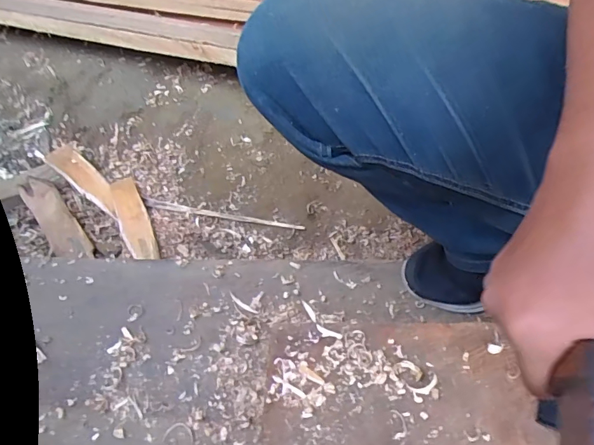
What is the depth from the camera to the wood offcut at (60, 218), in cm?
87.2
